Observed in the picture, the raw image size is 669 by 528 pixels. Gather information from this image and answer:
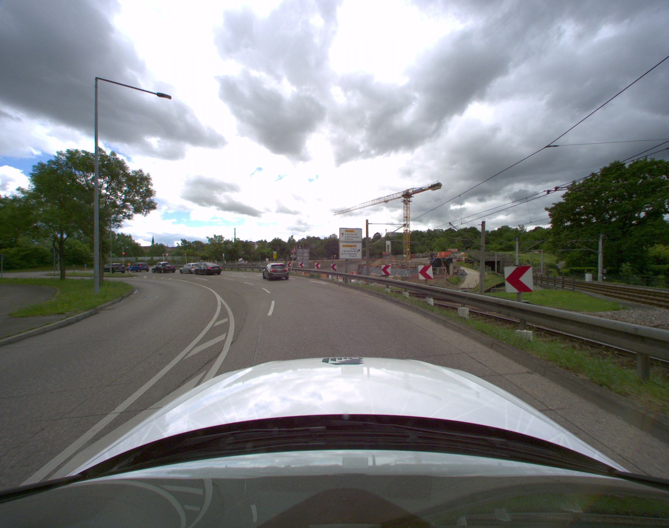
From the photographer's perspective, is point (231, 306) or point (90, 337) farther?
point (231, 306)

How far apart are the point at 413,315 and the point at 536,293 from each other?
17924 millimetres

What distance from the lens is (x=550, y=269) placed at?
6038 cm

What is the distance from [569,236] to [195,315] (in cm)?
5661

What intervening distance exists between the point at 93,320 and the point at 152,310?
5.27ft

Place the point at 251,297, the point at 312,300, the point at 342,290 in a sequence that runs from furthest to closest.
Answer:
1. the point at 342,290
2. the point at 251,297
3. the point at 312,300

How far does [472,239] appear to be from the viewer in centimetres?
2018

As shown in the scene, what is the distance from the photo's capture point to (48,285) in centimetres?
1986

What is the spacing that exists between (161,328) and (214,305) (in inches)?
139

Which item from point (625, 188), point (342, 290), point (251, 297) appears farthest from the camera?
point (625, 188)

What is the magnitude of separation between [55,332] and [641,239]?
61.3 metres

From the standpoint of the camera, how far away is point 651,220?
39.9 m

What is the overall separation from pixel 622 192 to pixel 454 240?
38.0m

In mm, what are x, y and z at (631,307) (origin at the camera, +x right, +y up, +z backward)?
(14867, -2261, -12717)

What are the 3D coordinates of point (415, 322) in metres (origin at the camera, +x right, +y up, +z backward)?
(1.89, -1.46, -6.15)

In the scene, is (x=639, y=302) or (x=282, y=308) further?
(x=639, y=302)

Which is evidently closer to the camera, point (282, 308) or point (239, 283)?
point (282, 308)

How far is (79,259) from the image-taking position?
186 ft

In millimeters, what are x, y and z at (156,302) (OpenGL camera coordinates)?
(-8256, -1769, -11304)

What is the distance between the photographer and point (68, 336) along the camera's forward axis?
6050 mm

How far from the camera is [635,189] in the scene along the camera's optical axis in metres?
38.4

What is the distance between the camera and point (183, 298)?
12.3m

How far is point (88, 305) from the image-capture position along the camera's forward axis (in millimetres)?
8982
